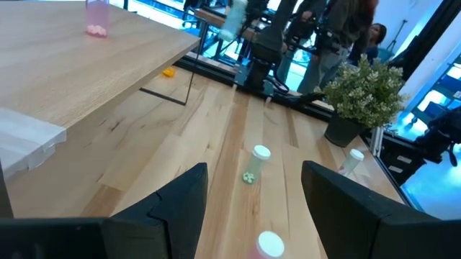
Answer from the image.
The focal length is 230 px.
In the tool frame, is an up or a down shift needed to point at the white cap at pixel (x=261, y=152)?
down
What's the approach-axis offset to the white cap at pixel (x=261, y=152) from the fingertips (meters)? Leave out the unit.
0.224
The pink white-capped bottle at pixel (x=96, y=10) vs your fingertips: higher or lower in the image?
higher
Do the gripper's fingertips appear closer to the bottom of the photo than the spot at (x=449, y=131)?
yes
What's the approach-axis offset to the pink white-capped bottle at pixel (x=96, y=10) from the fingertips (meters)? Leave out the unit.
0.190
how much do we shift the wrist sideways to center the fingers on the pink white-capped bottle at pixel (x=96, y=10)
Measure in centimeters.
left: 16.2
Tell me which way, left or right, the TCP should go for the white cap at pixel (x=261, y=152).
right
